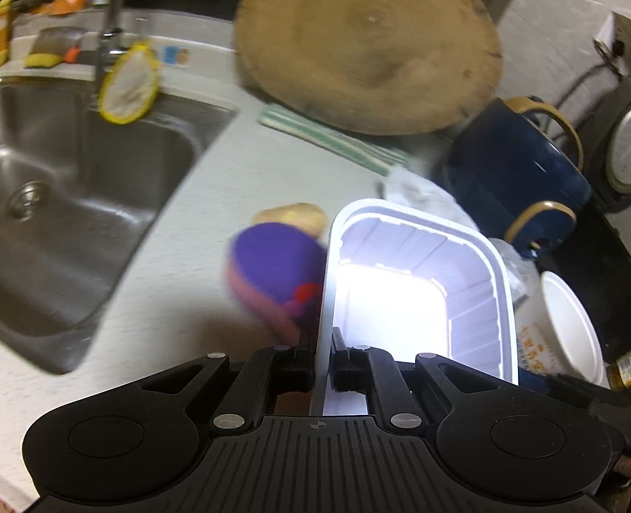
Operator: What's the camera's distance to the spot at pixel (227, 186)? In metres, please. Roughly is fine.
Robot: About 0.27 m.
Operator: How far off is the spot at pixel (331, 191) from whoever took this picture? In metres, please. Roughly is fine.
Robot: Somewhere near 0.33 m.
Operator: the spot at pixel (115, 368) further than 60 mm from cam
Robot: yes
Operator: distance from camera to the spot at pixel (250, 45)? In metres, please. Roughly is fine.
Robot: Depth: 0.35 m.
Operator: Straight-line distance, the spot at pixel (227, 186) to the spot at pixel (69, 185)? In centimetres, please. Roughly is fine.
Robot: Straight line: 41 cm.
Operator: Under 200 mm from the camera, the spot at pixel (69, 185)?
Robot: no
